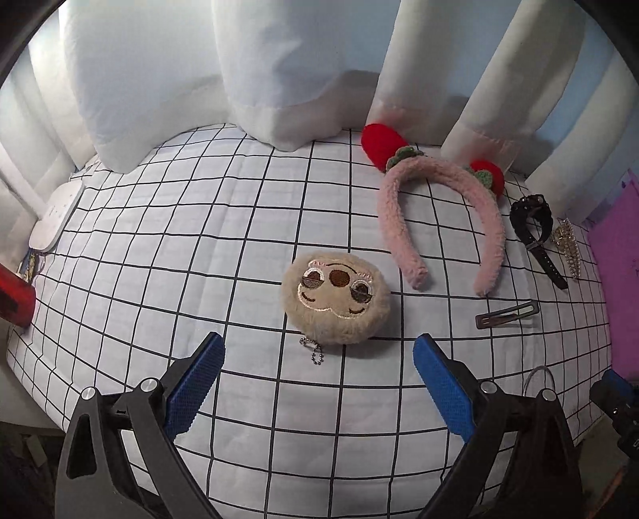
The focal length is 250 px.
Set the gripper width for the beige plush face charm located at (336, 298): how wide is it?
roughly 7.2 centimeters
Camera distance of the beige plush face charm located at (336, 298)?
roughly 15.5 centimeters
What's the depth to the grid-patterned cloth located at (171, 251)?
roughly 20.9 centimeters
